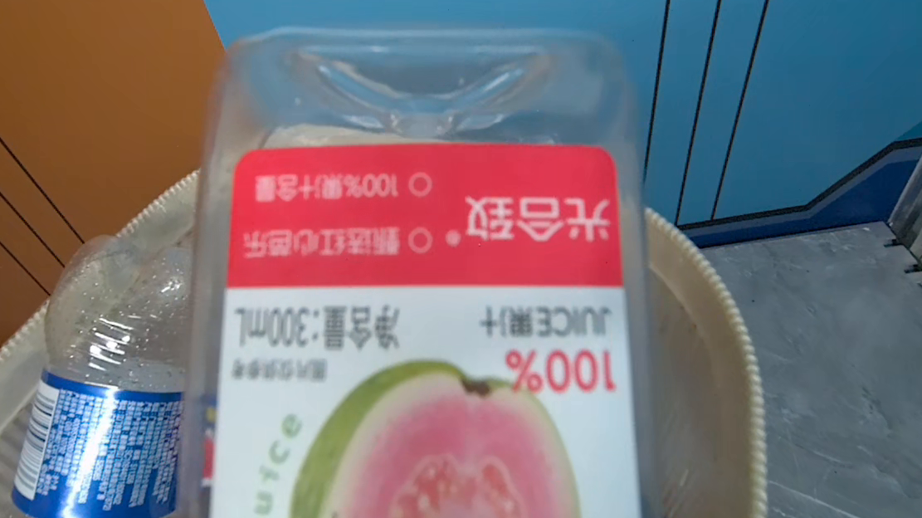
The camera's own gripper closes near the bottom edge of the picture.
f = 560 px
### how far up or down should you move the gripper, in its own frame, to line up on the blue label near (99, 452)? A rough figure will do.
7 centimetres down.

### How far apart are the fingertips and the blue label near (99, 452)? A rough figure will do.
Approximately 15 centimetres.

